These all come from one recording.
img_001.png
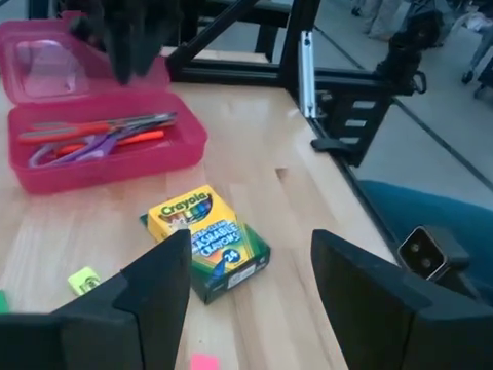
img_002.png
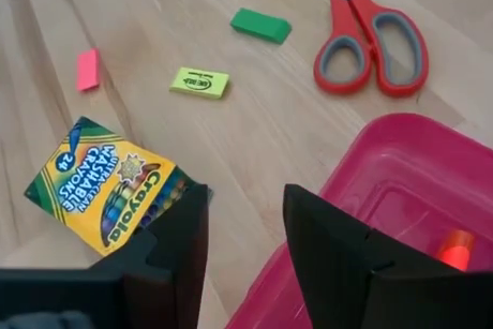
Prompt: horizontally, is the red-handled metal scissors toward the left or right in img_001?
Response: Left

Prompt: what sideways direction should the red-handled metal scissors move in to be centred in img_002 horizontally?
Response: Left

